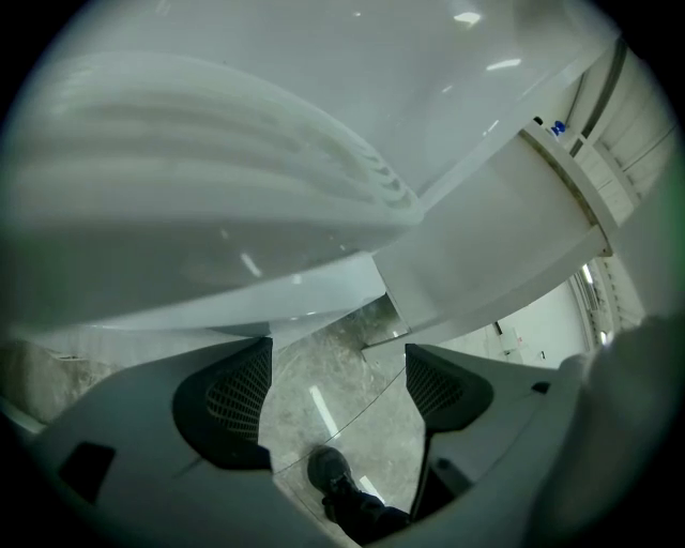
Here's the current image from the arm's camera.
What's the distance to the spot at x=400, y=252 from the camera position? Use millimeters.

460

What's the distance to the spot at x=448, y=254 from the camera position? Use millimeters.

361

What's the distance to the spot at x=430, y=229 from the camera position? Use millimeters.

391

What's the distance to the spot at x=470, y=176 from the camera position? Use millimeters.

297

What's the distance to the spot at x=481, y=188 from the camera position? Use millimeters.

286

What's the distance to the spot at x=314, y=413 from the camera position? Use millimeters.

346

